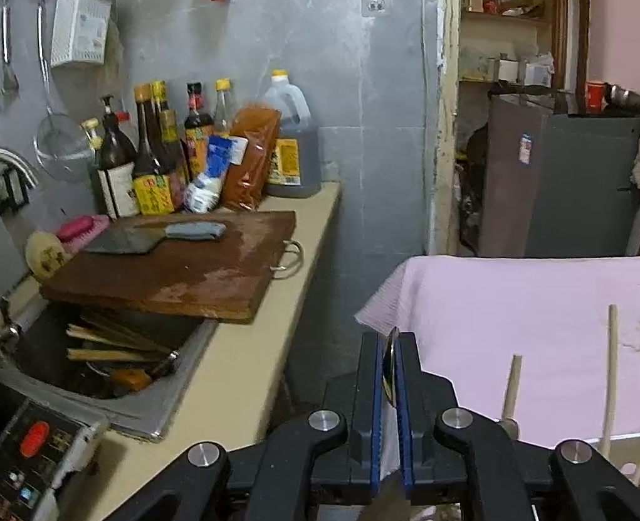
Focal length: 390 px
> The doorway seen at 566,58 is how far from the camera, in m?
1.497 metres, roughly.
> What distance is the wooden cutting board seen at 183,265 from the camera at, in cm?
Its depth is about 50.9 centimetres.
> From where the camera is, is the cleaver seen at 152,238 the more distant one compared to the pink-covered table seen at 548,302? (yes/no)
Yes.
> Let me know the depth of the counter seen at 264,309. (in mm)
The counter seen at 264,309 sits about 459 millimetres away.
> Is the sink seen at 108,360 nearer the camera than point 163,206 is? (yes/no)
Yes.
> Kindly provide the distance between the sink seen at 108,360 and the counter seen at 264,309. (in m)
They're about 0.266 metres apart.
